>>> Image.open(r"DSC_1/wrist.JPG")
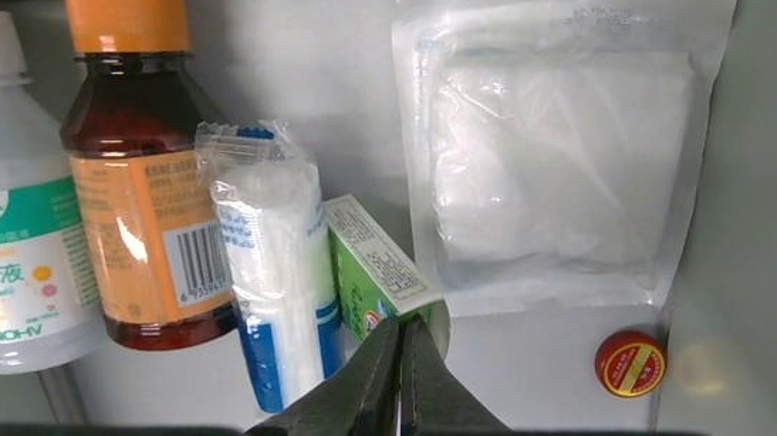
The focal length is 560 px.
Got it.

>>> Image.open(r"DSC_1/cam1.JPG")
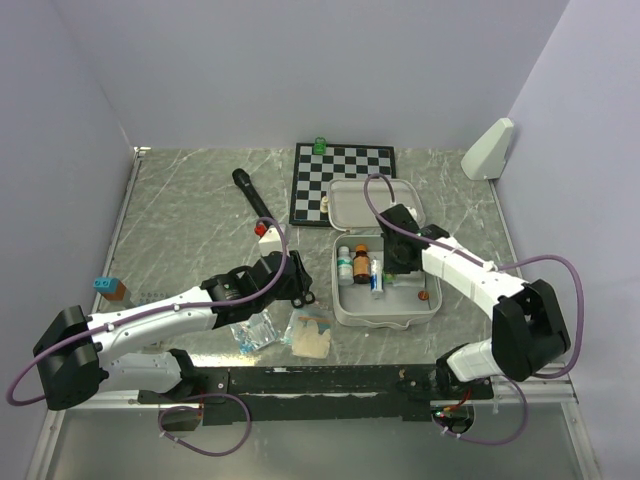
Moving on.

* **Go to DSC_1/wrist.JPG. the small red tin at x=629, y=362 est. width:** 3 centimetres.
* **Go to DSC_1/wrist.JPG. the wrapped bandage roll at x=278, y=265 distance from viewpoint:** 16 centimetres.
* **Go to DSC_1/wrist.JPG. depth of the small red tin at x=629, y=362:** 21 centimetres.
